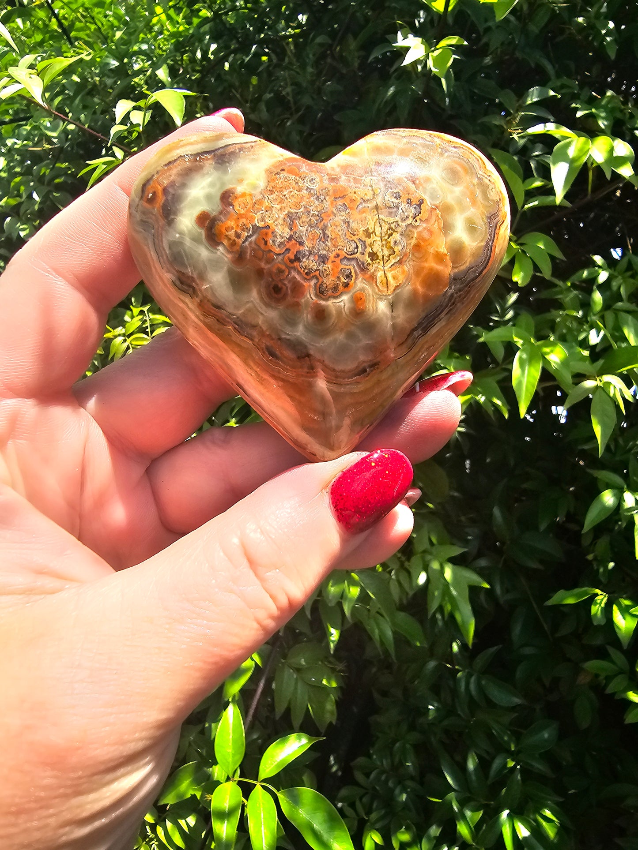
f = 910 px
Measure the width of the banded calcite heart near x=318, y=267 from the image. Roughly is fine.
It's about 87 mm across.
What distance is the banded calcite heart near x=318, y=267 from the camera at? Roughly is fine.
I'd estimate 217 mm.
